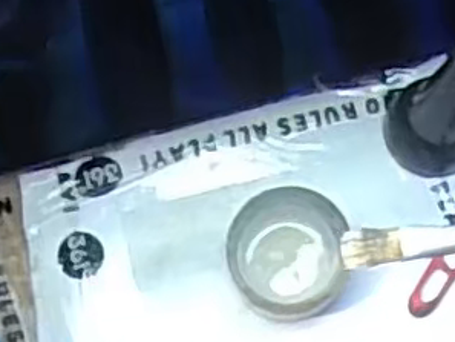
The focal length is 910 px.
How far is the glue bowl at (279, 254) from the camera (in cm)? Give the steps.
Edges: (288, 187), (288, 320)
Real size ≈ 9.1 cm
Size in pixels = 320 - 187 = 133 px
Distance from the camera = focal length * real size / size in pixels = 910 * 9.1 / 133 = 62.3 cm
